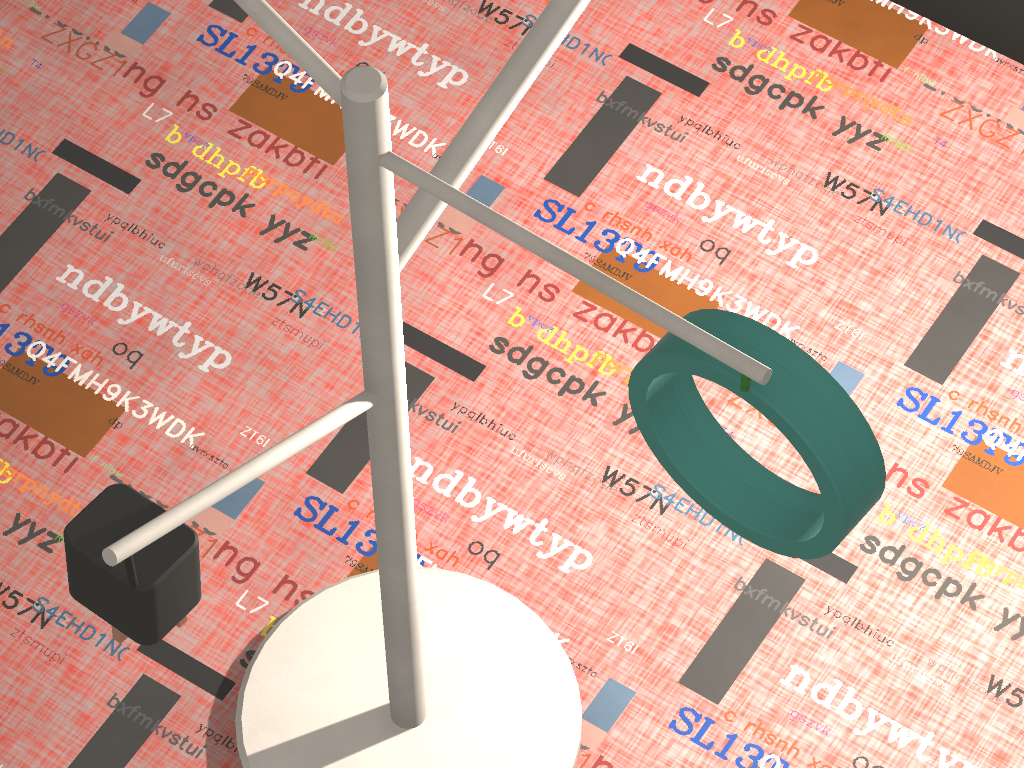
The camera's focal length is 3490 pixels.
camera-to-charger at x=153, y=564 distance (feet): 4.1
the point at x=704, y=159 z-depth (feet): 5.7
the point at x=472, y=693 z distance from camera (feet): 5.1
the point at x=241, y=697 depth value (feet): 5.1
